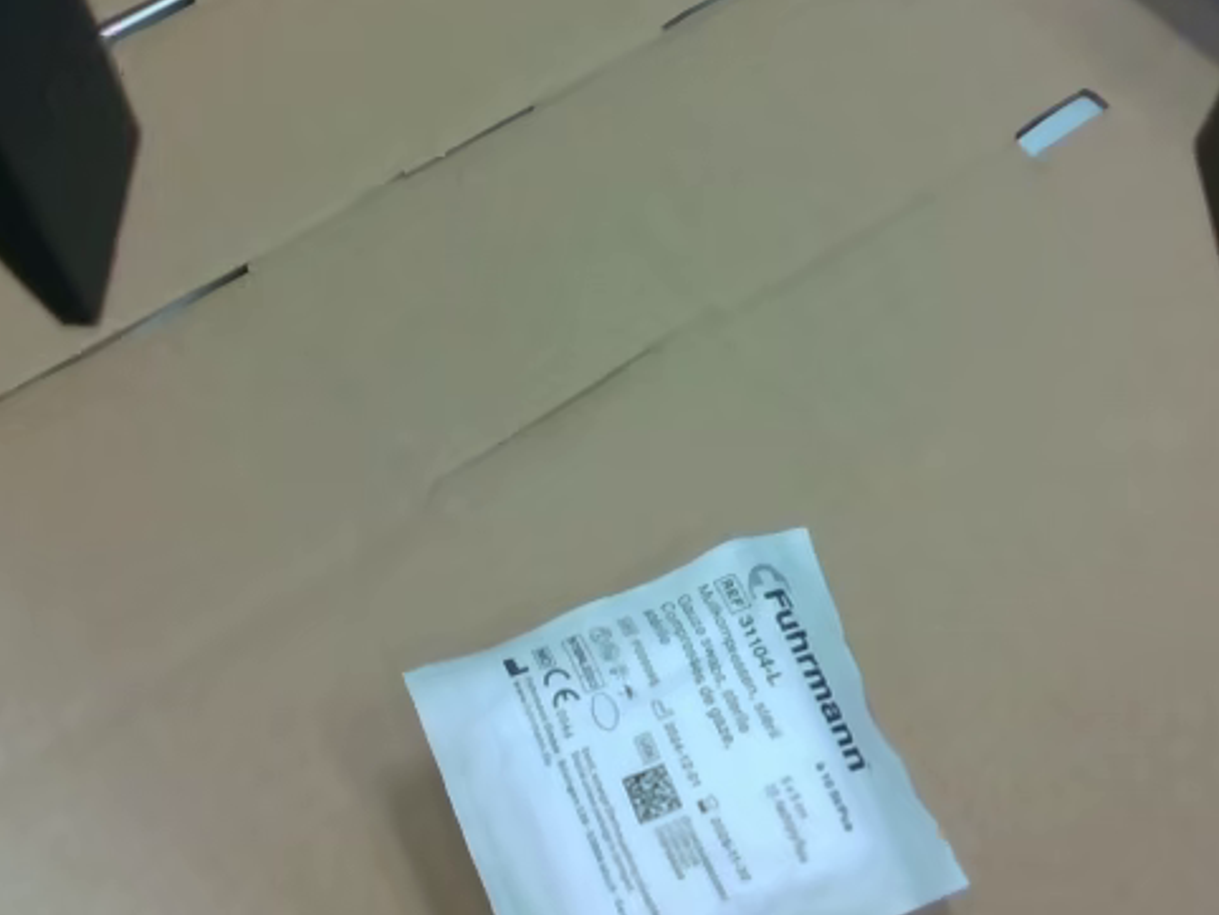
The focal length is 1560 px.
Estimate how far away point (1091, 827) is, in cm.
29.6
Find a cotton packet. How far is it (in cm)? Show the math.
Position in the image: (671, 754)
Opposite edges: (478, 866), (867, 708)
Span in the image = √((867 − 478)² + (866 − 708)²) = 420 px
Physical span ≈ 7.7 cm
Depth = focal length × physical span / span in the image = 1560 × 7.7 / 420 = 28.6 cm
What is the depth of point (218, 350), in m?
0.345
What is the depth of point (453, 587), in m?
0.318
